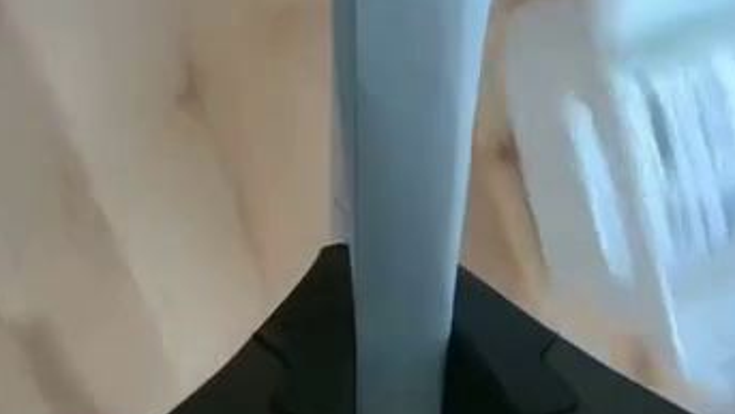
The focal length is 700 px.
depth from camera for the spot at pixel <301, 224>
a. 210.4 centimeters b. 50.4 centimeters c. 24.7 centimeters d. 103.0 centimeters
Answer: c
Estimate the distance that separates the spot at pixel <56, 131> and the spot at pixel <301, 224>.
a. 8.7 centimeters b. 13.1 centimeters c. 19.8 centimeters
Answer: a
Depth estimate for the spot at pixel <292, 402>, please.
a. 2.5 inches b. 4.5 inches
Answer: a
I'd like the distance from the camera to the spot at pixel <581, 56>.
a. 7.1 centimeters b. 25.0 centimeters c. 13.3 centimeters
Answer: b
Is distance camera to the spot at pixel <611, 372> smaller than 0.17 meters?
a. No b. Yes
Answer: b
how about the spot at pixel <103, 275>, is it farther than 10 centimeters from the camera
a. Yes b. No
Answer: a
